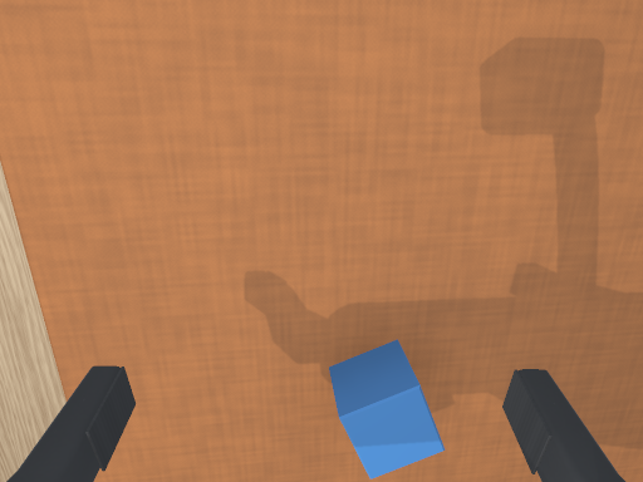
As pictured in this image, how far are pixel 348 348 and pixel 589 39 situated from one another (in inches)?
6.74

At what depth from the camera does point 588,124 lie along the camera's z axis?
0.18m

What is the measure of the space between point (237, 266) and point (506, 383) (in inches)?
6.33

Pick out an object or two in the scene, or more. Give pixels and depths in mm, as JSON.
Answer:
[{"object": "block", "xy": [384, 409], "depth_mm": 181}]

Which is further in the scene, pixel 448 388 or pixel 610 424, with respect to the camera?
pixel 610 424

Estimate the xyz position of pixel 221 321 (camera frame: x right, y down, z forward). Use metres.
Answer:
(-0.047, 0.038, 0.197)

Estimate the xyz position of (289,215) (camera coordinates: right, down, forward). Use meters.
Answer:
(-0.014, -0.011, 0.182)

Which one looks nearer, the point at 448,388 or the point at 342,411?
the point at 342,411

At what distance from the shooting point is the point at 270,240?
7.30 inches

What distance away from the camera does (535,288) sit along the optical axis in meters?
0.21

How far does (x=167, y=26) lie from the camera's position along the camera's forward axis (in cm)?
15.2

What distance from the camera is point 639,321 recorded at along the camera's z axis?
22.5cm

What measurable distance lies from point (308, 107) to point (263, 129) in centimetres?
2.0

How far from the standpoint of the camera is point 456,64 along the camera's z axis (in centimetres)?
16.8

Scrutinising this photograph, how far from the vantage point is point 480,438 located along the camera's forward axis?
0.24 metres

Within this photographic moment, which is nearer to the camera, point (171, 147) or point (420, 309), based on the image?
point (171, 147)

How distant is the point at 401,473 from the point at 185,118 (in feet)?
0.74

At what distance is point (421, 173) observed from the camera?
18.2cm
